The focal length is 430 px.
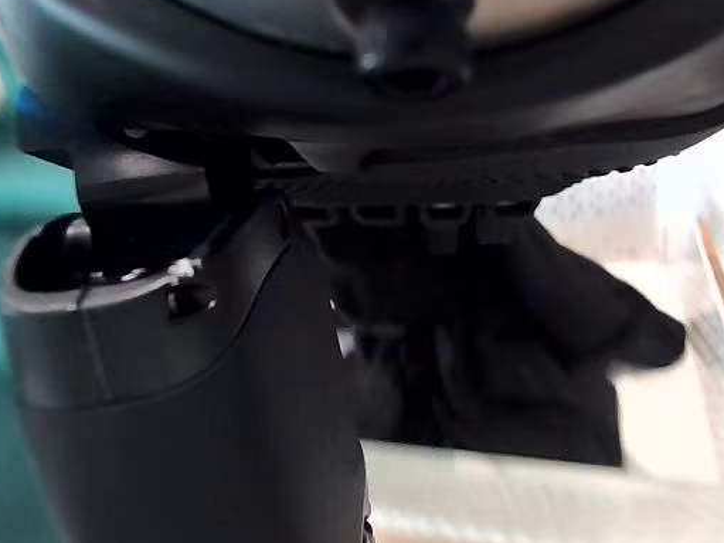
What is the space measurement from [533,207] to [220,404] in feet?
0.252

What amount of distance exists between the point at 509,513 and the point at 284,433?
188 millimetres

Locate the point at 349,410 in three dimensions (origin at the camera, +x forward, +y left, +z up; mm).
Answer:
(90, 3, -29)

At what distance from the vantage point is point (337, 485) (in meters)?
0.080

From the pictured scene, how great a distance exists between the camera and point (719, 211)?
276mm

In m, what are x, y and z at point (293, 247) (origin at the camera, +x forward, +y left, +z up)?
(0.076, 0.012, 0.004)

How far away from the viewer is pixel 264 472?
6.7 centimetres

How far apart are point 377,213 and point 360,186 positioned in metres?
0.017

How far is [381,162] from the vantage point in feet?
0.234

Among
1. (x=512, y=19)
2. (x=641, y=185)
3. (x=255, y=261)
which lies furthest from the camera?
(x=641, y=185)

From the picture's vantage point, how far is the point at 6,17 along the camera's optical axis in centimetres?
4.9

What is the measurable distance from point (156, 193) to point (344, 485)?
0.062 m

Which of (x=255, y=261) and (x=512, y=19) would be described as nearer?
(x=512, y=19)

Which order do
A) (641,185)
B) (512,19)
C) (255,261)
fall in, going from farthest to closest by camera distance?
1. (641,185)
2. (255,261)
3. (512,19)

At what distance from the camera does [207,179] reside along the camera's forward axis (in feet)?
0.208

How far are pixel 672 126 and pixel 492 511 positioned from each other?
8.09 inches

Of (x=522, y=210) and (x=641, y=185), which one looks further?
(x=641, y=185)

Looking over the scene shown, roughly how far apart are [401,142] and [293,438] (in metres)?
0.051

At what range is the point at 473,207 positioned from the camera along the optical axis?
0.098 meters

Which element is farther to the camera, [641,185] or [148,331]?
[641,185]

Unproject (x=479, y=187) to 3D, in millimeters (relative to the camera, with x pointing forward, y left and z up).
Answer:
(81, -22, 16)

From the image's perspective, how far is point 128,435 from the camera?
0.060 m

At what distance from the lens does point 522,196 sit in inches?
3.27
